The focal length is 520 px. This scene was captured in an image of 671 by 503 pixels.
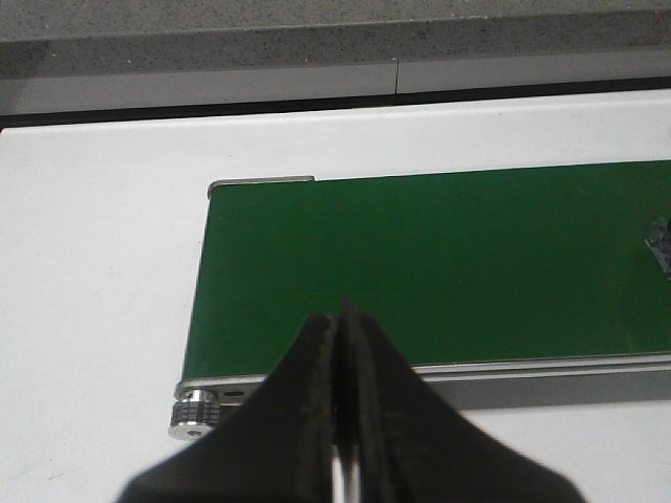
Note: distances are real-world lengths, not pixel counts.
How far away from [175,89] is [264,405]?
0.496m

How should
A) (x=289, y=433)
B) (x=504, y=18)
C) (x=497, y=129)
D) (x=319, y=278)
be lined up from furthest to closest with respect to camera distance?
(x=497, y=129) > (x=504, y=18) > (x=319, y=278) > (x=289, y=433)

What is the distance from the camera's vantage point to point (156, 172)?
0.489 meters

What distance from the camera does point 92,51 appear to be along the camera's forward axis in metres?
0.475

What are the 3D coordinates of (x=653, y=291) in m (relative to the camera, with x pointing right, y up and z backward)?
(0.191, -0.037, -0.315)

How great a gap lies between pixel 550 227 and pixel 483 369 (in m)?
0.116

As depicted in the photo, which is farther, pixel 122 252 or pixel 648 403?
pixel 122 252

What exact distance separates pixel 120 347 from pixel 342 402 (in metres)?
0.320

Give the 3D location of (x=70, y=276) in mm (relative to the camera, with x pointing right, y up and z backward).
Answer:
(-213, -37, -417)

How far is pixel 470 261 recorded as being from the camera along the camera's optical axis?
33.4 centimetres

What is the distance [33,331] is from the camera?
0.387m

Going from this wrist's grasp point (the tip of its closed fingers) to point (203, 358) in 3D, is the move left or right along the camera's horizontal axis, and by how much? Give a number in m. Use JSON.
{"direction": "left", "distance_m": 0.076}

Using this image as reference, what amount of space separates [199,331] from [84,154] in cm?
29.0

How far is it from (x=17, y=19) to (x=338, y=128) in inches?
12.43

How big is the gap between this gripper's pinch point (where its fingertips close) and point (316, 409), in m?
0.044

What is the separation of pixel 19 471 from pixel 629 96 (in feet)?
2.012

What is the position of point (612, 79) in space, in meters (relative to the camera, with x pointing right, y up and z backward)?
(0.285, 0.156, -0.537)

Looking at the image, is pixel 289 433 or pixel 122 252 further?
pixel 122 252

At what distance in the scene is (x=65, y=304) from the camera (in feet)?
1.317

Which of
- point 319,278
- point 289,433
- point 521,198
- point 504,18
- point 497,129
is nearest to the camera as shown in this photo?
point 289,433

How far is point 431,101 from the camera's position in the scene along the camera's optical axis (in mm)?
545

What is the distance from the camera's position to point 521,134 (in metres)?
0.507

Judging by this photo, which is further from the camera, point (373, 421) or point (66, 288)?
point (66, 288)

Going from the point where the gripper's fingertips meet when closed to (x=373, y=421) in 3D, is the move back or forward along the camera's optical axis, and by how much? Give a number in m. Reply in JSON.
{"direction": "back", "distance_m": 0.047}

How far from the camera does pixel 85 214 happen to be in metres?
0.458

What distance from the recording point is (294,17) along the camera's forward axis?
47.2 centimetres

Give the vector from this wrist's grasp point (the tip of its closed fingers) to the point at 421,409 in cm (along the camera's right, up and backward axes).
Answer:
(1.2, 0.8, 4.4)
